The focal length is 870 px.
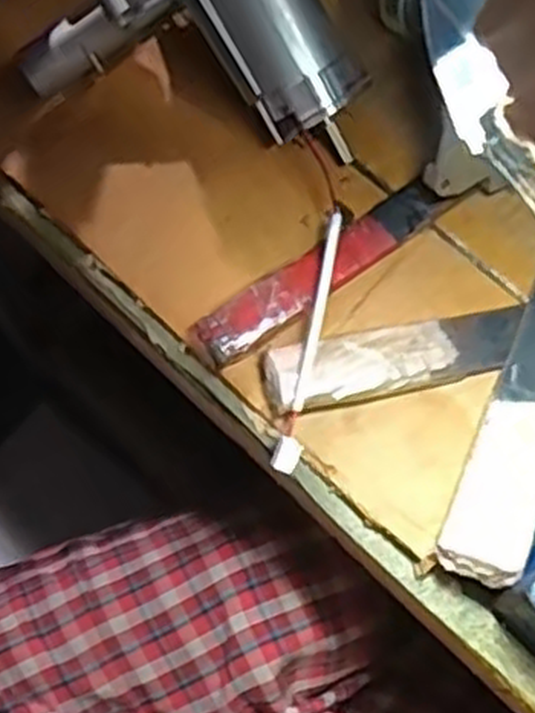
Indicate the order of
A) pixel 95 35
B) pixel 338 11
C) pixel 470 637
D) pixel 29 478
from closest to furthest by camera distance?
pixel 470 637 → pixel 95 35 → pixel 338 11 → pixel 29 478

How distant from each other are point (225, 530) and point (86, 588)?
0.280 ft

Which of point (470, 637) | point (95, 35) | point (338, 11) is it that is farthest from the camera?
point (338, 11)

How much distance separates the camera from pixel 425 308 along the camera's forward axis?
0.41 m

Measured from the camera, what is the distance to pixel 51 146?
431 millimetres

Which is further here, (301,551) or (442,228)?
(301,551)

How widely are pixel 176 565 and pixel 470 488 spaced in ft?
0.61

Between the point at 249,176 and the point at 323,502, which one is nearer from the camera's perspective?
the point at 323,502

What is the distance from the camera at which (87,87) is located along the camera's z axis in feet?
1.45

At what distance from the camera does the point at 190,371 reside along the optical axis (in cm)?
39.7

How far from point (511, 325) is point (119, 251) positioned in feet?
0.60

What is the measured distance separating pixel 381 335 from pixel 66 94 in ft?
0.65

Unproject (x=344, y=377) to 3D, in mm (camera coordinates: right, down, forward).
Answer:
(33, 9, 381)

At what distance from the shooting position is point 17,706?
0.44 meters

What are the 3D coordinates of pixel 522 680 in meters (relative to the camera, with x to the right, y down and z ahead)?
(0.106, 0.134, 0.356)

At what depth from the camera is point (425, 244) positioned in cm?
41.6

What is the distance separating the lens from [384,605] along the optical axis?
47.2 cm

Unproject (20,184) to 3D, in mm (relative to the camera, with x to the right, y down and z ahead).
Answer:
(-118, -82, 423)

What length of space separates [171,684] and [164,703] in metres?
0.01

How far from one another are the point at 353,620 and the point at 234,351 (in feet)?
0.59

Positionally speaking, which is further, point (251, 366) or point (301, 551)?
point (301, 551)

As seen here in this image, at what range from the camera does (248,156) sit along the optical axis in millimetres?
437

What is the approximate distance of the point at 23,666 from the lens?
450mm
